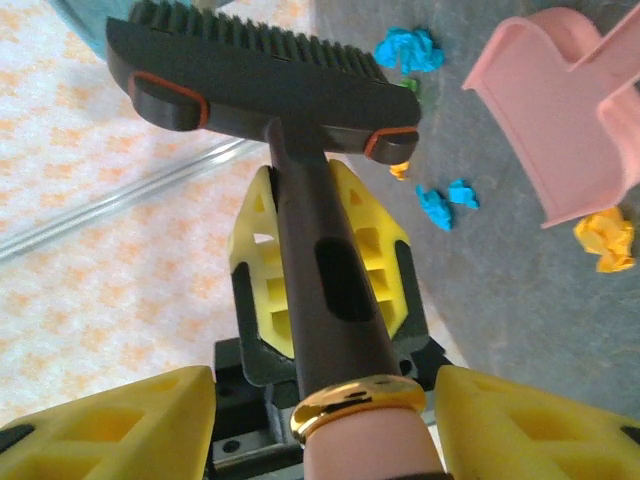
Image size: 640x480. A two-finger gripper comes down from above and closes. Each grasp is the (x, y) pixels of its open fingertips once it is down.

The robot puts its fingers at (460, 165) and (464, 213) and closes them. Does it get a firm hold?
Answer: Yes

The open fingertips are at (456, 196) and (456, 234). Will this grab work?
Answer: No

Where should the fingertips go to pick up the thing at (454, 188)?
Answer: [[458, 208], [469, 172]]

